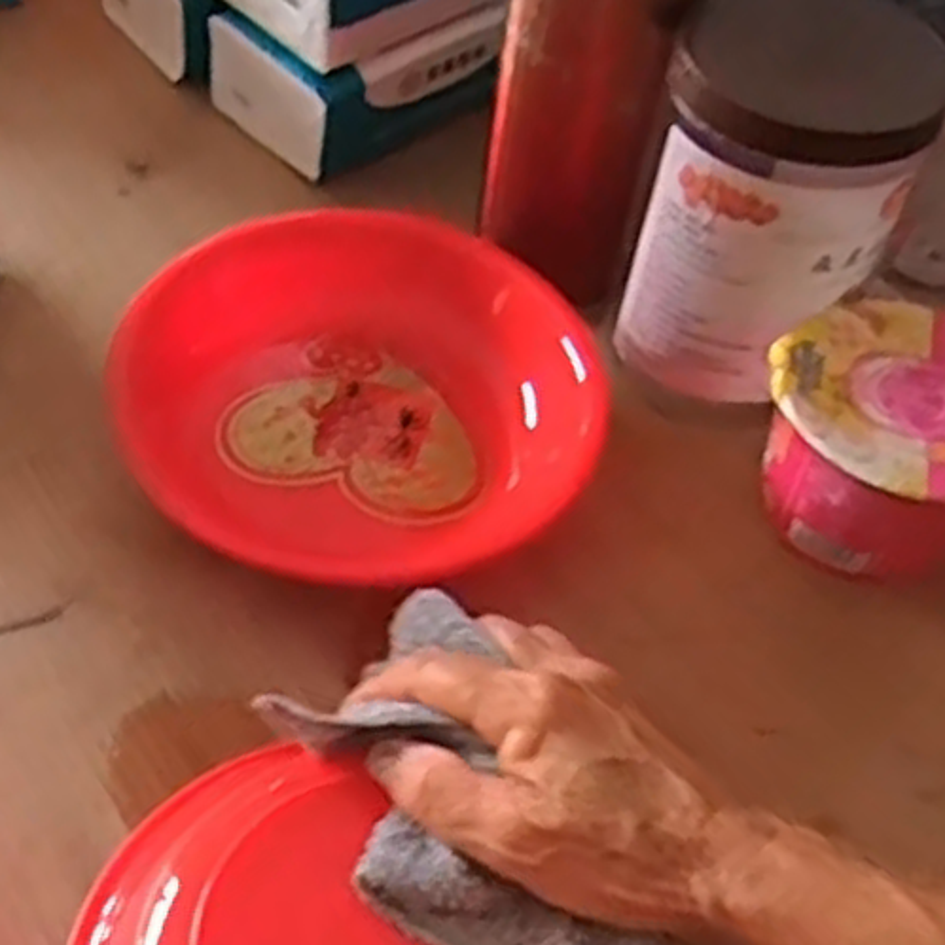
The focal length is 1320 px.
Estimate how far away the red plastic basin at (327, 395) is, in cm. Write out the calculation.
Opposite edges: (106, 392), (610, 392)
True size ≈ 19.9 cm
Apparent size = 610 − 106 = 504 px
Distance from the camera = focal length × true size / apparent size = 1320 × 19.9 / 504 = 52.1 cm
